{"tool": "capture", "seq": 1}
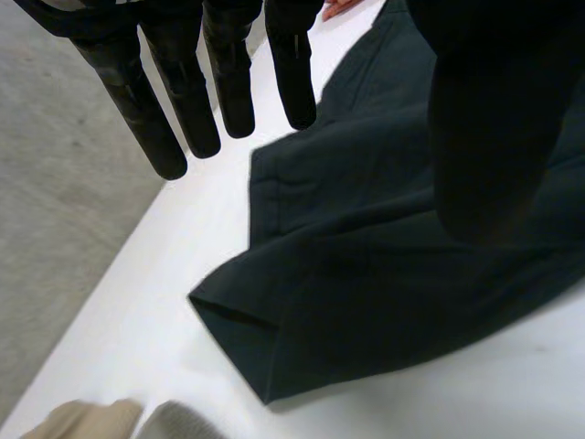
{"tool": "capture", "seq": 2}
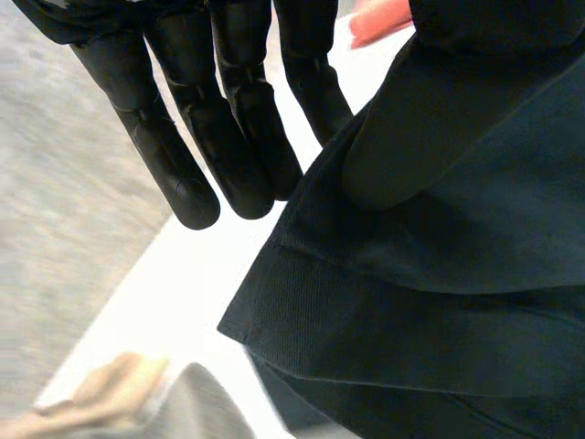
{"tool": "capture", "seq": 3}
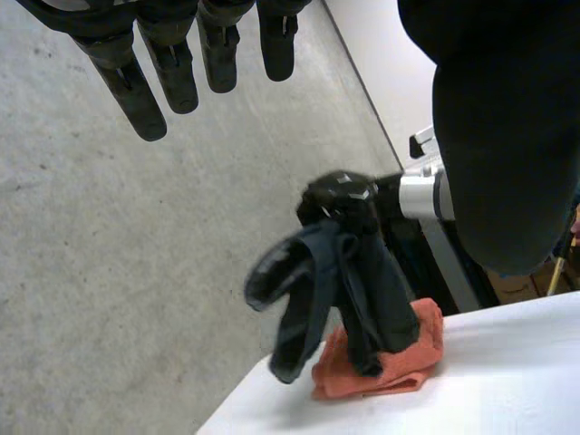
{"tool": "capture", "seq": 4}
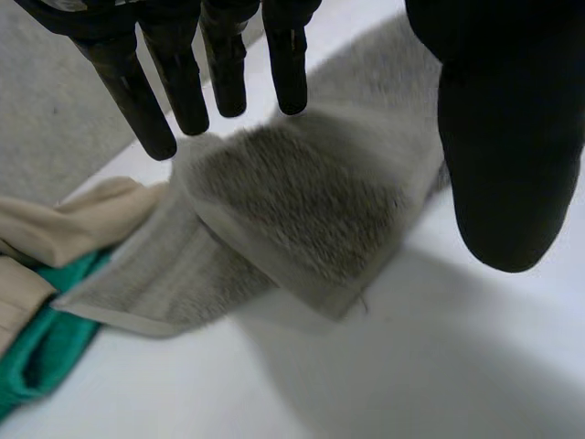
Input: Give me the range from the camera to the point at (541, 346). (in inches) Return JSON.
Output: {"estimate_in": 4.8}
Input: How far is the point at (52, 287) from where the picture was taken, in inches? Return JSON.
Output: {"estimate_in": 9.5}
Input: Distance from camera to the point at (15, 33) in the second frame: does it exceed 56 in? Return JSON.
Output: {"estimate": false}
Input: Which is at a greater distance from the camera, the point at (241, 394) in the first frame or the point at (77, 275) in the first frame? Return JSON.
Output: {"estimate": "point at (77, 275) in the first frame"}
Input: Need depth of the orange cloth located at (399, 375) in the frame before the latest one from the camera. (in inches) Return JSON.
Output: {"estimate_in": 20.6}
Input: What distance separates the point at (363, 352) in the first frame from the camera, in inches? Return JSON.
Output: {"estimate_in": 7.8}
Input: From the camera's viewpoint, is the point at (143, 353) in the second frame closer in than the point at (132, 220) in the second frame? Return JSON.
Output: {"estimate": true}
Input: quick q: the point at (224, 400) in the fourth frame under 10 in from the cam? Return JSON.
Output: {"estimate": true}
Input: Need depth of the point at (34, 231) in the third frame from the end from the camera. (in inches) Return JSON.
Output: {"estimate_in": 23.7}
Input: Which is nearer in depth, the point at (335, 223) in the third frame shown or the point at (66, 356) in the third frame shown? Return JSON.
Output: {"estimate": "point at (335, 223) in the third frame shown"}
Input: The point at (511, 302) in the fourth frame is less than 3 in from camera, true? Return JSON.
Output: {"estimate": false}
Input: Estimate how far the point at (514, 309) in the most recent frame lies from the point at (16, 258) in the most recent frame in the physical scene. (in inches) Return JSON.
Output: {"estimate_in": 12.3}
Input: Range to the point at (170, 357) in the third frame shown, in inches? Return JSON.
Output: {"estimate_in": 28.5}
